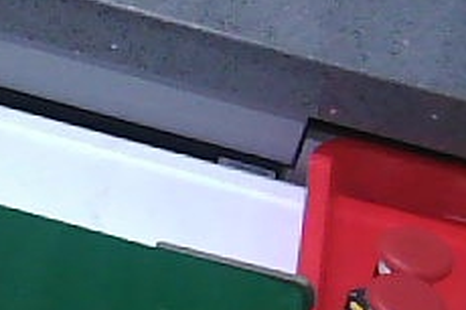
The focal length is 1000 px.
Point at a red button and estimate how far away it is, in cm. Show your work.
Pixel: (412, 250)
Opposite edges: (380, 244), (453, 262)
Size in pixels = √((453 - 380)² + (262 - 244)²) = 75 px
Real size ≈ 3.6 cm
Depth = focal length × real size / size in pixels = 1000 × 3.6 / 75 = 48.0 cm
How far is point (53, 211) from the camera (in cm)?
58.9
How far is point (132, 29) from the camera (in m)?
0.59
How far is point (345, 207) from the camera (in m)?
0.63
